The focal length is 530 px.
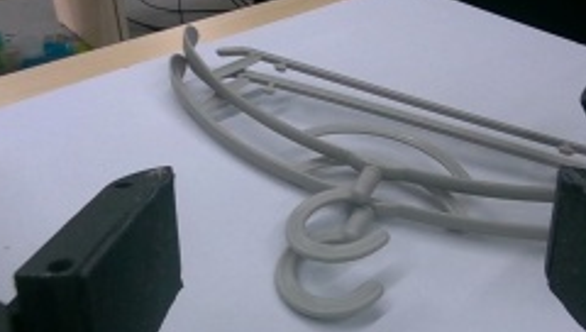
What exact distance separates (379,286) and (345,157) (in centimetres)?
10.8

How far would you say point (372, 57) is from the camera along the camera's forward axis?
0.509 m

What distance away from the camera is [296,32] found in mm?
551

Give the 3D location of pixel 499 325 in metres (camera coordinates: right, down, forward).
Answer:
(0.109, 0.084, 0.273)

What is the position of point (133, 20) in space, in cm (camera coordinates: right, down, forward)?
(-57.7, -52.8, 194.9)

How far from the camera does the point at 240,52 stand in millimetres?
466

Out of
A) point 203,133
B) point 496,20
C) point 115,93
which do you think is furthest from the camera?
point 496,20

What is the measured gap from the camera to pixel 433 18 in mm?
590

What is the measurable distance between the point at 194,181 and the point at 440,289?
17.6 cm

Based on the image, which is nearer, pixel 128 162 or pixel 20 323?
pixel 20 323

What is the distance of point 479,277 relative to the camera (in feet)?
0.981

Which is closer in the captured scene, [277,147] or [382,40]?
[277,147]

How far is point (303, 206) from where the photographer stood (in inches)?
12.82

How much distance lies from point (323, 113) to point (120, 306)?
1.201 ft

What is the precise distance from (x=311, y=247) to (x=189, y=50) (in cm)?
21.9

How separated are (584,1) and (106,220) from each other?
3.550 feet

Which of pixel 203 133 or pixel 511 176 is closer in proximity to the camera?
pixel 511 176

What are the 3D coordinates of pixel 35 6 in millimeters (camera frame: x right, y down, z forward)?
(-979, -611, 2063)

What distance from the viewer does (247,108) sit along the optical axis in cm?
39.8

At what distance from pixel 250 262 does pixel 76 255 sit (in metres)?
0.241

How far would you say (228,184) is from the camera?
36.3 centimetres

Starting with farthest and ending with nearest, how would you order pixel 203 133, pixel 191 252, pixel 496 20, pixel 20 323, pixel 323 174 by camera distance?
pixel 496 20, pixel 203 133, pixel 323 174, pixel 191 252, pixel 20 323

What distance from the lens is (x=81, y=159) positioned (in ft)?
1.253
